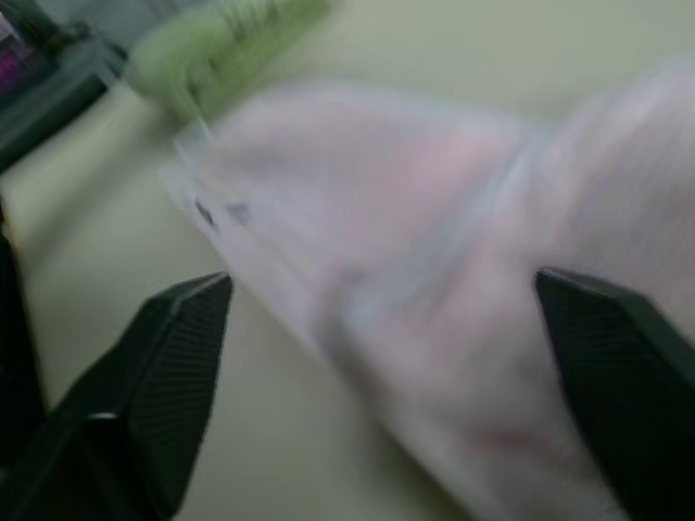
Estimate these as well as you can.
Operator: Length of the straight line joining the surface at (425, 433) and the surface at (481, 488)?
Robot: Close to 1.8 cm.
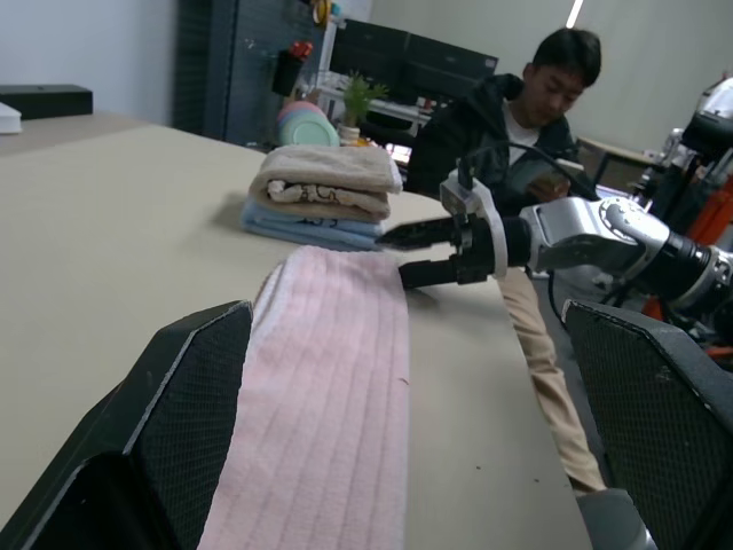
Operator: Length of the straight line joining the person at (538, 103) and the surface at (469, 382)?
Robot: Close to 111.0 cm.
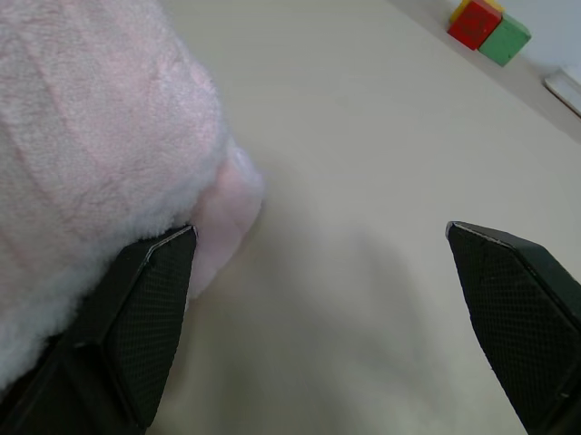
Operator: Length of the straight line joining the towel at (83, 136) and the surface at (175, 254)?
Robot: Close to 3.0 cm.
